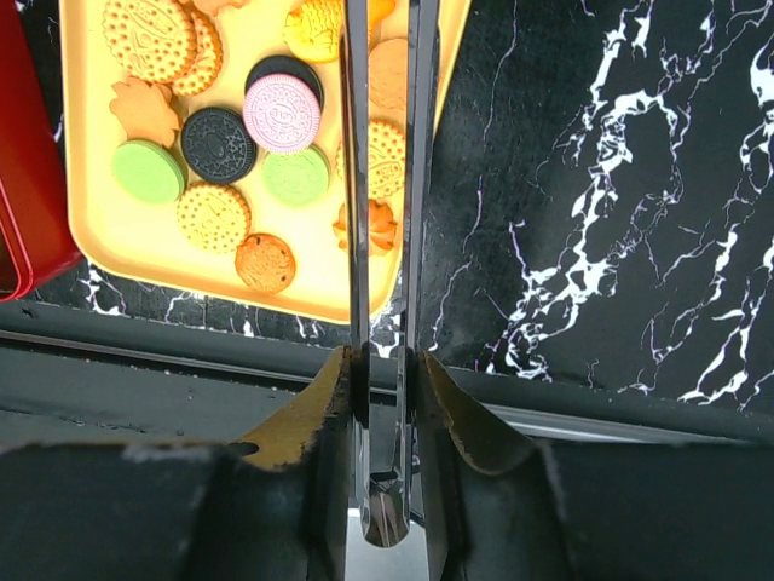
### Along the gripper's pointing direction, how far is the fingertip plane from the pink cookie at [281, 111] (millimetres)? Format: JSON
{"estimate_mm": 178}

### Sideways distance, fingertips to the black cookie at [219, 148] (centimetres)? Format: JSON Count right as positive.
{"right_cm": -10.3}

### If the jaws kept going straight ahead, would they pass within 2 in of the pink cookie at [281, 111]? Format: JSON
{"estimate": false}

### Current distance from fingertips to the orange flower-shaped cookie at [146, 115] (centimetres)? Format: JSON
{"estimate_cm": 22.9}

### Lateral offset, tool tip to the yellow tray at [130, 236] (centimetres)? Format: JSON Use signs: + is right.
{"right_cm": -17.9}

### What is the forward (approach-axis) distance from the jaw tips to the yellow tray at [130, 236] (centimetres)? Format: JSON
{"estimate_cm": 16.0}

